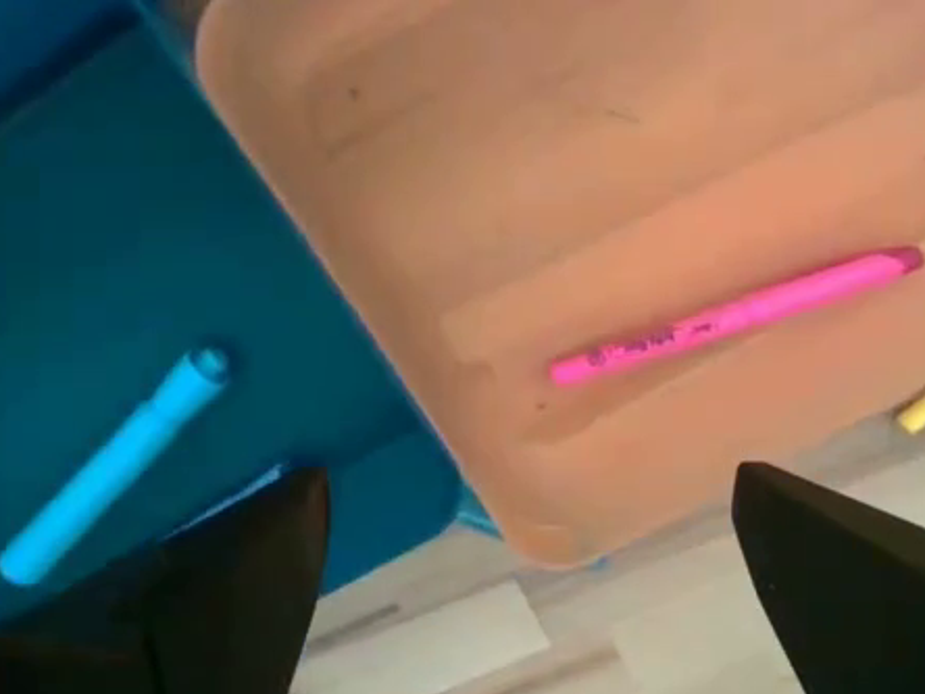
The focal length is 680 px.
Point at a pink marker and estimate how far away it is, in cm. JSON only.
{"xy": [836, 282], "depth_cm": 24.2}
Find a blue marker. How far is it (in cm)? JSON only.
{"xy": [71, 511], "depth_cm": 24.7}
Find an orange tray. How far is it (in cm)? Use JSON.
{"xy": [559, 167], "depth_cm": 23.4}
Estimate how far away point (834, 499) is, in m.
0.090
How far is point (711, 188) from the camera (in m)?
0.241
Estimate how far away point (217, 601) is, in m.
0.068
